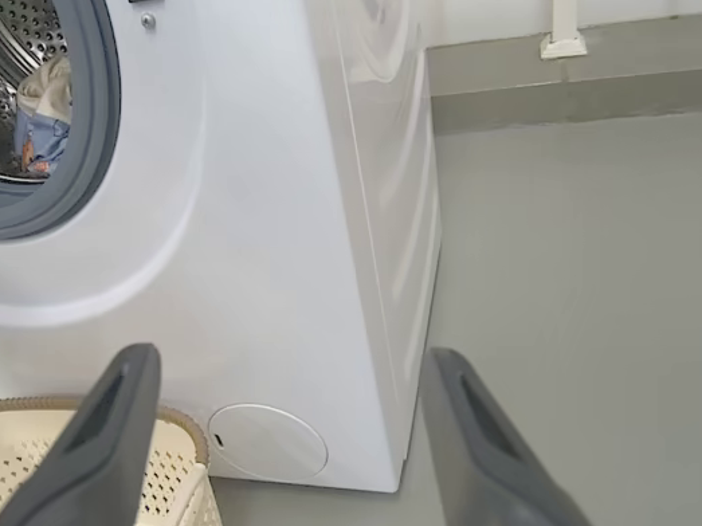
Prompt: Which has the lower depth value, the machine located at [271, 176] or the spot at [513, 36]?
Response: Measured from the camera, the closer of the machine located at [271, 176] and the spot at [513, 36] is the machine located at [271, 176].

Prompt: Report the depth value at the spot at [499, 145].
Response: The spot at [499, 145] lies at roughly 104.9cm from the camera.

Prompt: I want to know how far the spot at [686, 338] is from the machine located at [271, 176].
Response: Measured point to point, the spot at [686, 338] and the machine located at [271, 176] are 46.6cm apart.

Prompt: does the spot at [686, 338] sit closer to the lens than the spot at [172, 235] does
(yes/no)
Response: no

